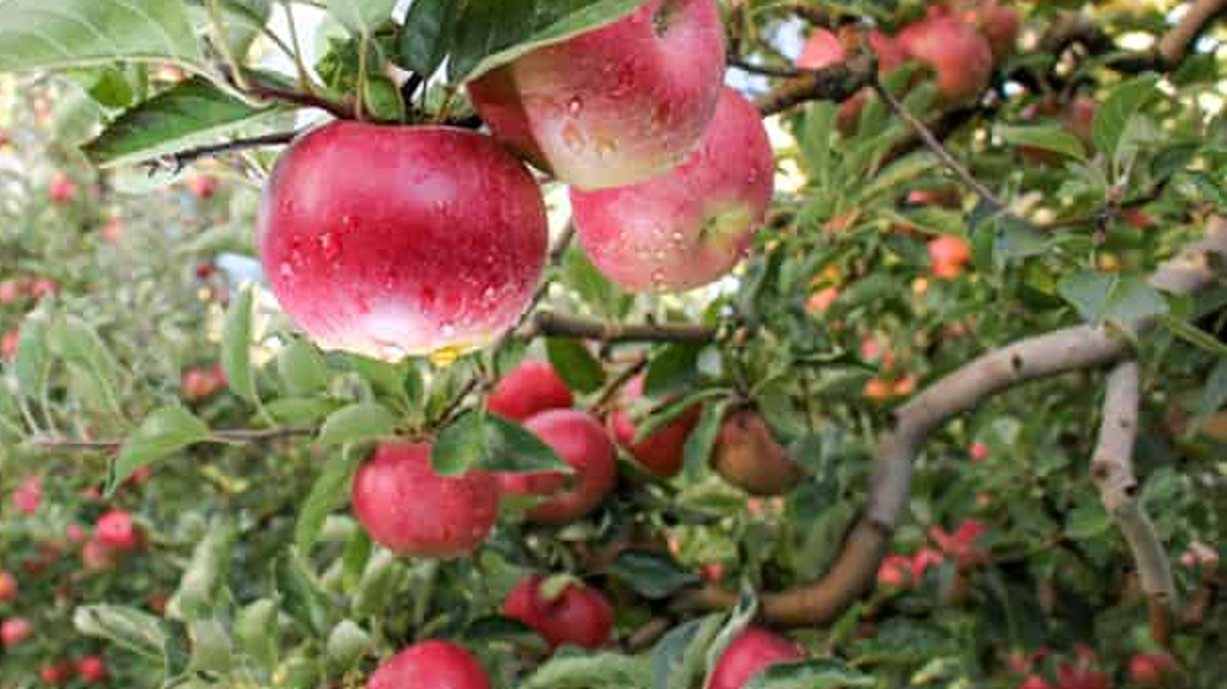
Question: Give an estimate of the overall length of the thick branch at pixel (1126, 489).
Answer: close to 13.7 centimeters

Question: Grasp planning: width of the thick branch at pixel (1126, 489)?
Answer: My estimate is 1.9 centimeters.

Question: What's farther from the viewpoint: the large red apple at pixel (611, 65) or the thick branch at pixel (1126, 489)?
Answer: The thick branch.

